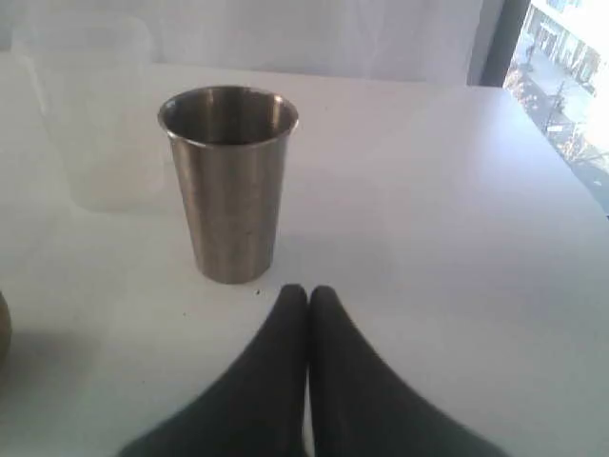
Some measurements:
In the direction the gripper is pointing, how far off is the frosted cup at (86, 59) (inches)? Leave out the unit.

10.3

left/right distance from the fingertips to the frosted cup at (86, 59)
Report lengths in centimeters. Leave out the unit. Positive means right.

-15.6

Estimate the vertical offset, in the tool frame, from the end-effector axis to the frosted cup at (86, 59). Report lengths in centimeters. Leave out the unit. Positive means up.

5.4

